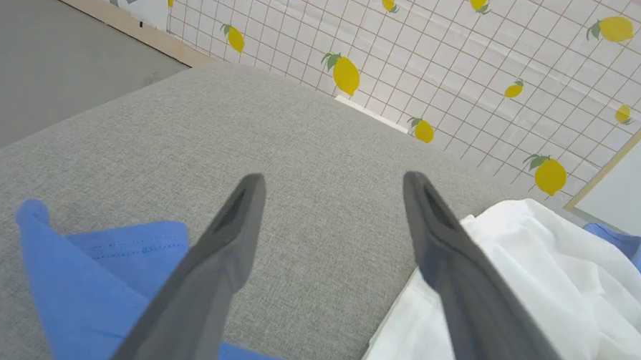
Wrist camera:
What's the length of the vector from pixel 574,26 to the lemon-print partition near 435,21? 27.7cm
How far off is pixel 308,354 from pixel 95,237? 13.5cm
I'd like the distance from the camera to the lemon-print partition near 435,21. 78.1cm
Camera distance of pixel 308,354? 18.9cm
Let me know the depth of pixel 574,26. 69.8cm
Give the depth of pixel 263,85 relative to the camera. 41.4cm
